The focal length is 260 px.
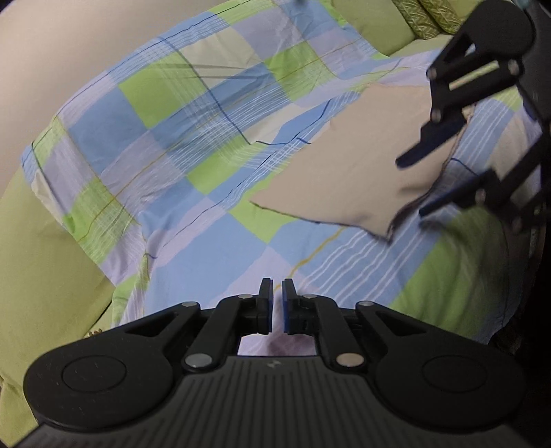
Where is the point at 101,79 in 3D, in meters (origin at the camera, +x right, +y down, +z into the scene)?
(-0.426, -0.359, 0.441)

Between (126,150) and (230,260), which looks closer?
(230,260)

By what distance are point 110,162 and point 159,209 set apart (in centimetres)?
16.6

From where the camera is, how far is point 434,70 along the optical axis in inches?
6.42

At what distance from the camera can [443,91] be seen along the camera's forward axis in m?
0.155

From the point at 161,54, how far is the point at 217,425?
0.692 meters

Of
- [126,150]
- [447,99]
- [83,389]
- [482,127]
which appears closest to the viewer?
[83,389]

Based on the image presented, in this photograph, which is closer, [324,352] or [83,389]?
[83,389]

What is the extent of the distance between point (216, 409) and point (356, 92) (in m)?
0.521

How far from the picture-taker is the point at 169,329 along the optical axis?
73 mm

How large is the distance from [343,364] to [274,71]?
27.66 inches

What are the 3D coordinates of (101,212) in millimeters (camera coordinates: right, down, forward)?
(-395, -33, 484)

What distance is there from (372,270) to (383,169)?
0.395ft

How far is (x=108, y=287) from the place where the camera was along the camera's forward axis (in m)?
0.536

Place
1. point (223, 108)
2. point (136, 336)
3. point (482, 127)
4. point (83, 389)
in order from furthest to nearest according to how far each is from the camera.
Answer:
point (223, 108), point (482, 127), point (136, 336), point (83, 389)

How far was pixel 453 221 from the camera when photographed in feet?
0.511

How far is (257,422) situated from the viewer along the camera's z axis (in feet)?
0.137

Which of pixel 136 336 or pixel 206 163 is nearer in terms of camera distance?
pixel 136 336

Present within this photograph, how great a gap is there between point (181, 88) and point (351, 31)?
564 mm

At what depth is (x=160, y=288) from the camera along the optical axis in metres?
0.322

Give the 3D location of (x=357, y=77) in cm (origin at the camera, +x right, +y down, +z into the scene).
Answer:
(21.1, -39.0, 56.8)

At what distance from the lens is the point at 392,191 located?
21.0 cm

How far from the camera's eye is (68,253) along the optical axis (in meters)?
0.476
